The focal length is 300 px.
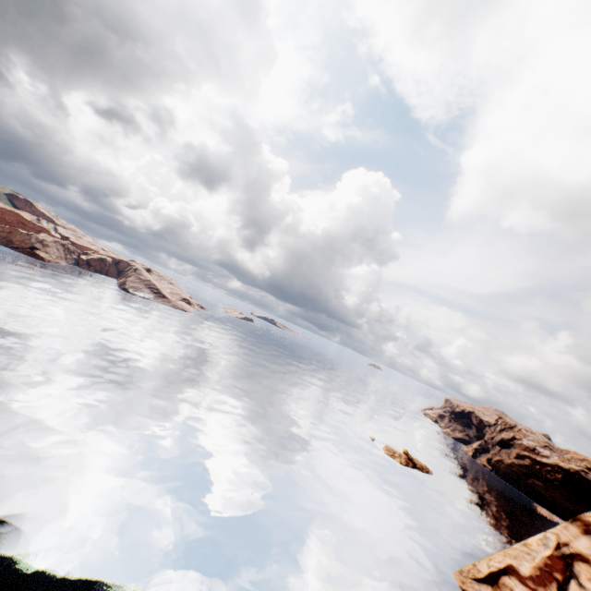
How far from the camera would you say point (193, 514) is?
990 inches

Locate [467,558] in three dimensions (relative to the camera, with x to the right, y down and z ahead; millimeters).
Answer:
(21291, 32479, 36531)

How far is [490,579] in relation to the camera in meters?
30.2

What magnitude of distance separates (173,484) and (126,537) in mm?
6835

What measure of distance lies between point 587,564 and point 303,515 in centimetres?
3000

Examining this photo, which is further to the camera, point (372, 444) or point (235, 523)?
point (372, 444)

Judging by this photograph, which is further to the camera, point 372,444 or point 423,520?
point 372,444

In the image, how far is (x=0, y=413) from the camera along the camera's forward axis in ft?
88.7

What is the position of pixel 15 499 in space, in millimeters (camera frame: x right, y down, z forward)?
(-19087, 13867, 20125)

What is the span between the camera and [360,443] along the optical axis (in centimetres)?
6059

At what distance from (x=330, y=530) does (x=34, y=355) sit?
43.0m

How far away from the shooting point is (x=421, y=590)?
2788 centimetres

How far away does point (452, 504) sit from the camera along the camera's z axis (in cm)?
5041

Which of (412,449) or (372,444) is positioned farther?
(412,449)

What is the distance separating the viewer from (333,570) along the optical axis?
84.7 feet

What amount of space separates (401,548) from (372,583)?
8.56 m

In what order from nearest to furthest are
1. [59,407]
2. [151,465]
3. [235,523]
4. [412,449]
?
[235,523] < [151,465] < [59,407] < [412,449]

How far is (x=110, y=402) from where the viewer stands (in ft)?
120

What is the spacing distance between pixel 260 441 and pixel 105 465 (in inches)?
843

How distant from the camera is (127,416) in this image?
35031 millimetres

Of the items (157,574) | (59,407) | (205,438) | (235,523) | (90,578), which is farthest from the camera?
(205,438)

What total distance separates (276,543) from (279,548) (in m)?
0.46

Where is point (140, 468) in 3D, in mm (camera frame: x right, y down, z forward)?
(-14558, 16296, 27812)
